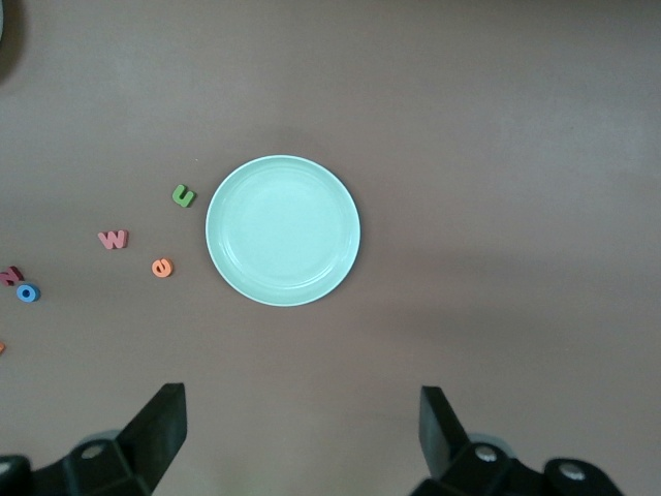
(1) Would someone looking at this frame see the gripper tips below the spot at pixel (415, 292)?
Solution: Yes.
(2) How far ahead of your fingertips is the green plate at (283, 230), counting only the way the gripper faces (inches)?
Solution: 14.9 in.
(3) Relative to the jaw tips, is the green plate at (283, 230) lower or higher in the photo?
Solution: Higher.
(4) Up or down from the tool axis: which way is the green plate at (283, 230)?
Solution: Up.
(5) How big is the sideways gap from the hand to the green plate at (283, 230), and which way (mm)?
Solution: 52 mm to the left.
